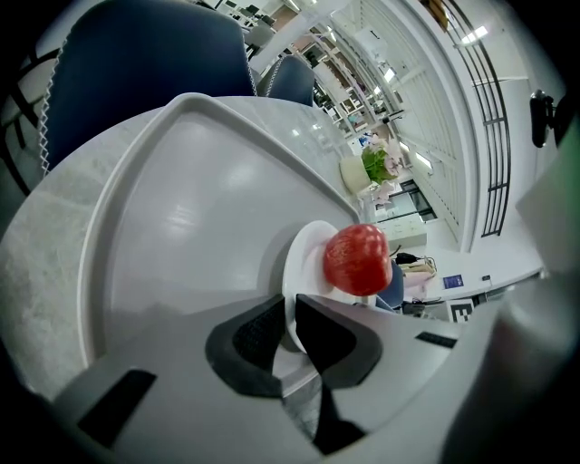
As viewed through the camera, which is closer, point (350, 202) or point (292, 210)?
point (292, 210)

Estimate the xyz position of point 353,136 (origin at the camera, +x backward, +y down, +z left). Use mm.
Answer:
(-1818, -1486, -1014)

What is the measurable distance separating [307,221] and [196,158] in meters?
0.143

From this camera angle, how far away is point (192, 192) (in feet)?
0.281

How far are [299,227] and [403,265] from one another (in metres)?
3.296

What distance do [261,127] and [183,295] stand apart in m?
0.228

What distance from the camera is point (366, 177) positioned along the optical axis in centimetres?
36.6

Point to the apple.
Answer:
[357,259]

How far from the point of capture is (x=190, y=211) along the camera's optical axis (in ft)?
0.272

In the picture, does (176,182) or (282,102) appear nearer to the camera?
(176,182)

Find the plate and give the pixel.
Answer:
(299, 264)

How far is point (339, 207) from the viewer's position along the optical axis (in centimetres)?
27.5

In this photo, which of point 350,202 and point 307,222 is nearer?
point 307,222

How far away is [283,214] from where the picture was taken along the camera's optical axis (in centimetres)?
15.1

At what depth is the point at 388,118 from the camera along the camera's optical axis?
4.466ft

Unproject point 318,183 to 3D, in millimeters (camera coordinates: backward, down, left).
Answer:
(-211, -74, -45)

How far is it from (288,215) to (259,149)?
0.085m

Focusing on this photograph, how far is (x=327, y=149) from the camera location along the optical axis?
1.257ft

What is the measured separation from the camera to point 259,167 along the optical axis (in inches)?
5.50
